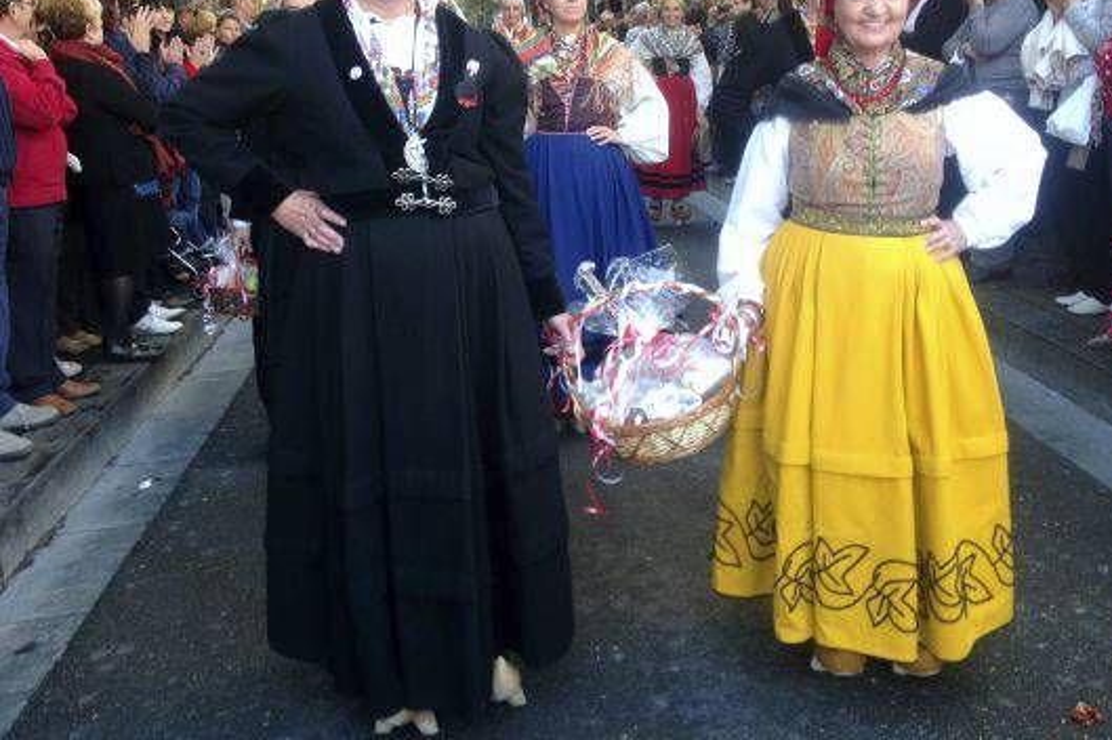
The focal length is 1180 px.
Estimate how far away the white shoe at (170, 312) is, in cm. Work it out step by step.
Edges: (149, 307), (185, 316)
Physical size across the view ≈ 22.6 cm
Size in the image = √((185 - 149)² + (316 - 307)²) = 37 px
Depth = focal length · physical size / size in the image = 1180 · 22.6 / 37 = 720.8 cm
